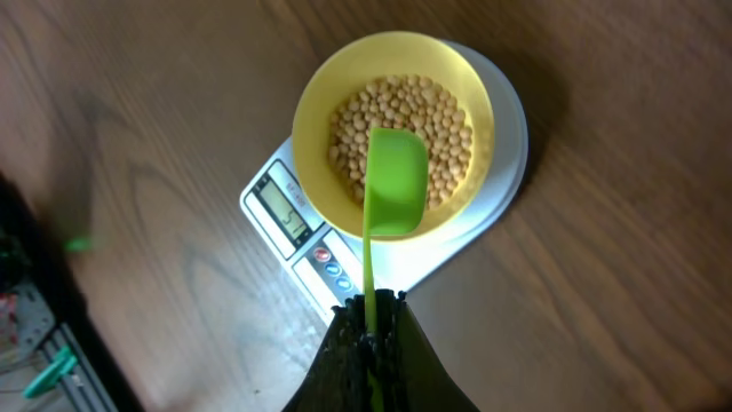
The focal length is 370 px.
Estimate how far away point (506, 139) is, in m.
0.231
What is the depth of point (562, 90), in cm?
25.5
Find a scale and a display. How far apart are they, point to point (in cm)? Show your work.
Scale: at (316, 251), depth ≈ 29.9 cm
Display: at (270, 193), depth ≈ 31.4 cm
Offset across the image ≈ 6.2 cm
Depth offset = 31.4 - 29.9 = 1.5 cm
Straight-line distance = √(offset across the image² + depth offset²) = √(6.2² + 1.5²) = 6.4 cm
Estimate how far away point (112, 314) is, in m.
0.404
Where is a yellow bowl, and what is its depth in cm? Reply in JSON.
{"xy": [392, 52], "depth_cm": 22.2}
